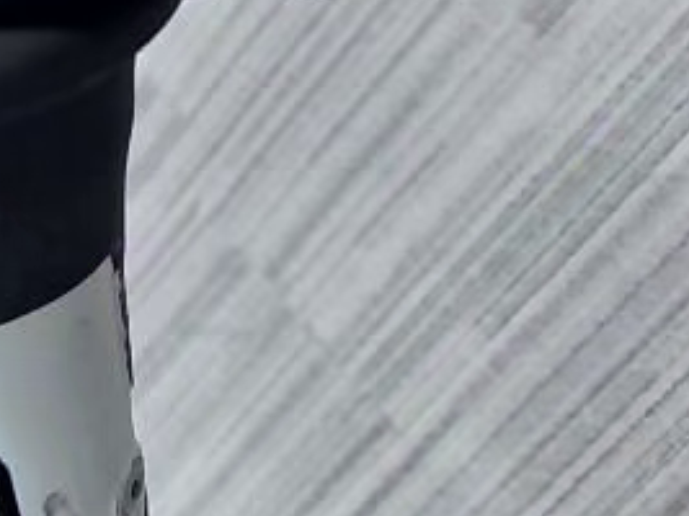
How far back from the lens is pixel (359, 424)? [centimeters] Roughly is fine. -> 69 centimeters
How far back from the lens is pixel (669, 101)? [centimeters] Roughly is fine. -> 65 centimeters
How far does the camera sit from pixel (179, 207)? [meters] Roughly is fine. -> 0.81 meters
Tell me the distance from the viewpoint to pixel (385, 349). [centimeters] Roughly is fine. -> 69 centimeters
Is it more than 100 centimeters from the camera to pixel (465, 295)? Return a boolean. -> False
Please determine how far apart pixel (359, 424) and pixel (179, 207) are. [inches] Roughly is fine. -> 11 inches
